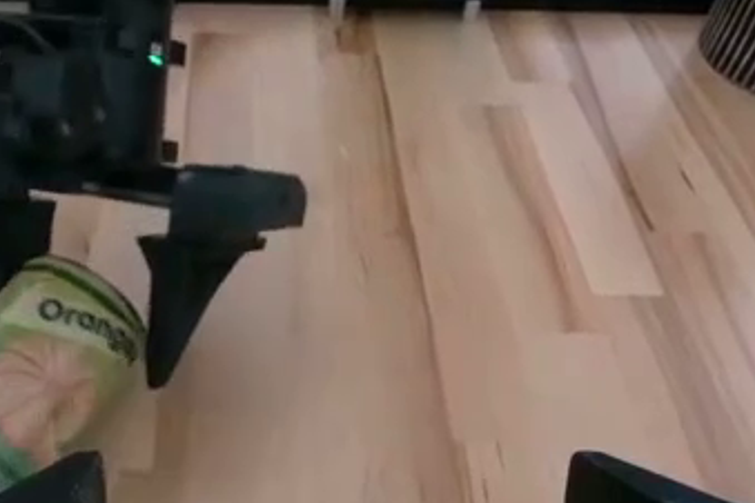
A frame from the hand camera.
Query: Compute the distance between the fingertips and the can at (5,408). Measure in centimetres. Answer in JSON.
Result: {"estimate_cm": 19.3}
